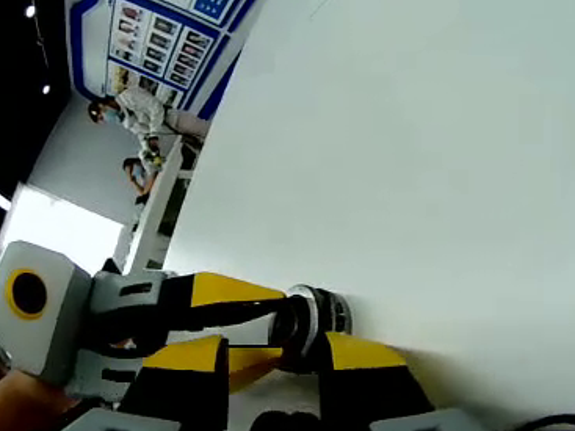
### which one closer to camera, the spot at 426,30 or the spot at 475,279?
The spot at 475,279.

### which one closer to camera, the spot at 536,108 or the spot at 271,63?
The spot at 536,108.

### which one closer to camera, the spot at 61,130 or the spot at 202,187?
The spot at 202,187.

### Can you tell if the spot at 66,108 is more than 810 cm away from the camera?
No.

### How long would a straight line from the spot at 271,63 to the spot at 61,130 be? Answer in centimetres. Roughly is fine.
441 cm.

